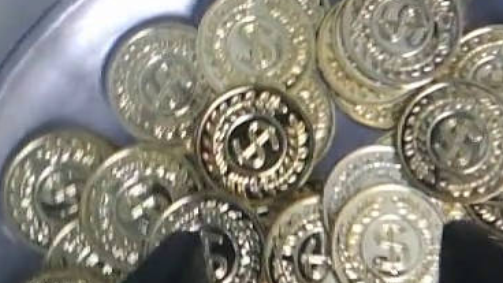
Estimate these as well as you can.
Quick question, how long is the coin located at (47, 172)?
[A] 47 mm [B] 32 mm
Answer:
[B] 32 mm
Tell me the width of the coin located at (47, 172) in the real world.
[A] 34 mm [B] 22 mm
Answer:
[B] 22 mm
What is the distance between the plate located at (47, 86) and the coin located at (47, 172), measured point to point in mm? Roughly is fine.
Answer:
24 mm
